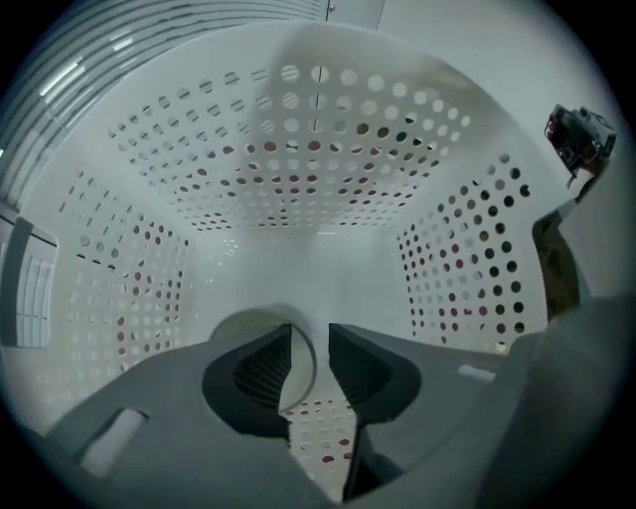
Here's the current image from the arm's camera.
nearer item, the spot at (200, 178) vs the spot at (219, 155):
The spot at (219, 155).
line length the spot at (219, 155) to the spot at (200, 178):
5.1 centimeters.
